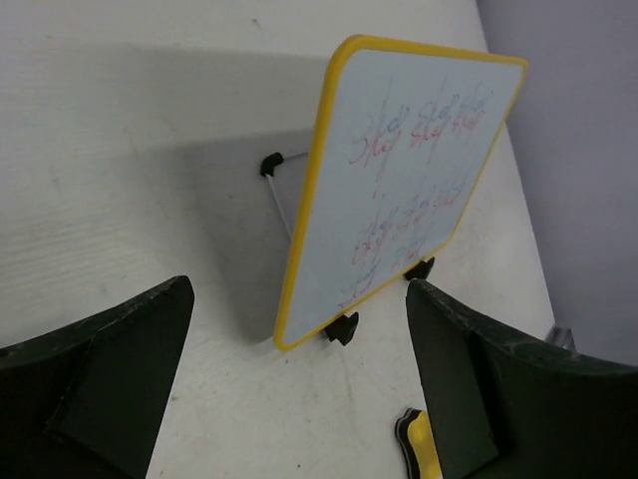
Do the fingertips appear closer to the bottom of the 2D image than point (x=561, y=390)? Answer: no
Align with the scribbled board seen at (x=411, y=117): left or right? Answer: right
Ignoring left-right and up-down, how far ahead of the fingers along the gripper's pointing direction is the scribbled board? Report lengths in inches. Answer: 6 in
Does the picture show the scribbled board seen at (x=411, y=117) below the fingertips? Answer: no
